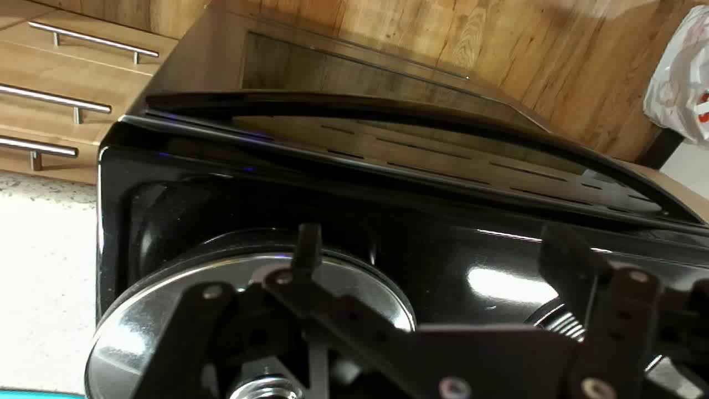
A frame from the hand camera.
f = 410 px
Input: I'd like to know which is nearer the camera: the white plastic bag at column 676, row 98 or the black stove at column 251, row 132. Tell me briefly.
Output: The black stove is closer.
